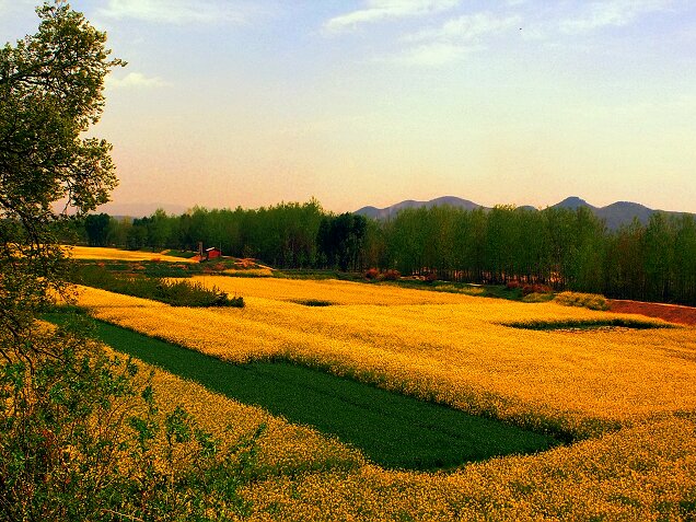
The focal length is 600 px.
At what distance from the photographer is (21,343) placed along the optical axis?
11045 mm

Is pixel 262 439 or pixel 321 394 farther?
pixel 321 394

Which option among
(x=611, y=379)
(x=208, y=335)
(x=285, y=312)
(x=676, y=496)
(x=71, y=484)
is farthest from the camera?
(x=285, y=312)

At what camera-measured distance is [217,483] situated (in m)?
5.75

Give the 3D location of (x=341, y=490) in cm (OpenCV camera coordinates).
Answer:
(-16, 520, 1354)

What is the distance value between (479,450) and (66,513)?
1366 centimetres

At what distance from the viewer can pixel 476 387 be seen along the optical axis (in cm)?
2369

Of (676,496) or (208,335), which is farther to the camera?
(208,335)

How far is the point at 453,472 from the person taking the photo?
1559 cm

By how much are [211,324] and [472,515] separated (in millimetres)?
27620

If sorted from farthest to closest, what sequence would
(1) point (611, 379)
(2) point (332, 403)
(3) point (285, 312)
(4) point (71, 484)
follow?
1. (3) point (285, 312)
2. (1) point (611, 379)
3. (2) point (332, 403)
4. (4) point (71, 484)

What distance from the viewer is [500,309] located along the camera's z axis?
56.6 metres

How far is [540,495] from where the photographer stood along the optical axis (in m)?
13.8

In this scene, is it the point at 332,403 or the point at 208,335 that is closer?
the point at 332,403

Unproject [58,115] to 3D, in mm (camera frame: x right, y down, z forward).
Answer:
(-5586, -2805, 11111)

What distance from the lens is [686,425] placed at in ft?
67.4

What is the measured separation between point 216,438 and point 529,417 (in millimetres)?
10696

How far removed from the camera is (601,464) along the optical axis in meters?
16.3

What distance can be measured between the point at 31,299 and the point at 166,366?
14508 mm

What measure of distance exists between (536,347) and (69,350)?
30226 mm

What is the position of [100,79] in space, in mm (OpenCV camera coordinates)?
(-5371, -3929, 12539)

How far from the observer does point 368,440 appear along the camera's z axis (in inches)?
687

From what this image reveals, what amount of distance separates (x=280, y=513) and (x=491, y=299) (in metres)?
61.4
